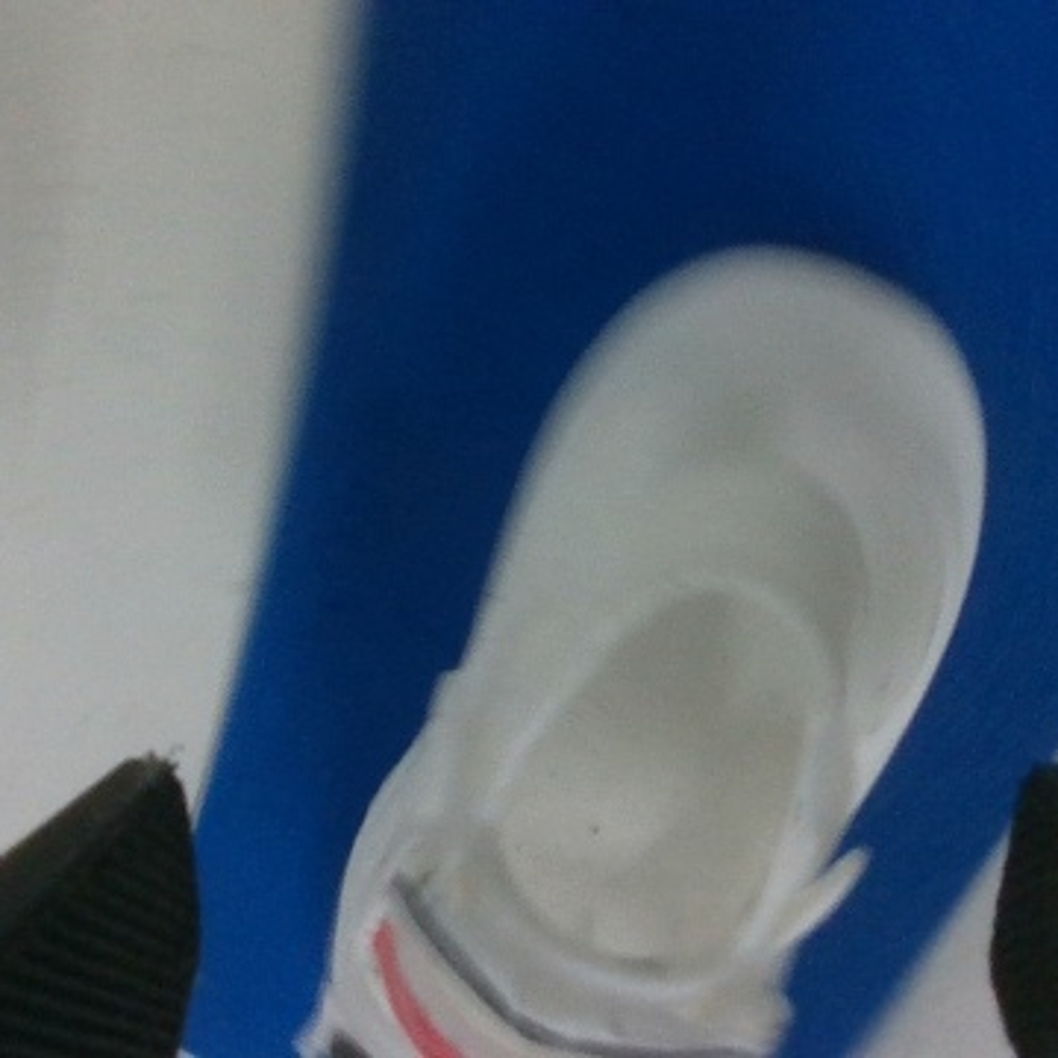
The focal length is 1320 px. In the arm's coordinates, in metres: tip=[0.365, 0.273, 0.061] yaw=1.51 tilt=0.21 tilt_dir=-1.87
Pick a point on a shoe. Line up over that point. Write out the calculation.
Shoe: pixel (706, 662)
Spot straight below the gripper: (642, 676)
Offset right in the image ≈ 0.008 m
Offset up in the image ≈ 0.002 m
Image right, in the arm's axes = (cos(yaw), sin(yaw)) = (cos(1.51), sin(1.51)) = (0.061, 0.998)
Image up, in the arm's axes = (-sin(yaw), cos(yaw)) = (-0.998, 0.061)
Move = offset right × image right + offset up × image up = 0.008 × (0.061, 0.998) + 0.002 × (-0.998, 0.061) = (-0.002, 0.008) m
Target = tip + move = (0.365, 0.273) + (-0.002, 0.008) = (0.363, 0.281) m
Length of the move = √((-0.002)² + 0.008²) = 0.008 m
Lined up already (within 0.02 m)? 0.008 < 0.02, so yes
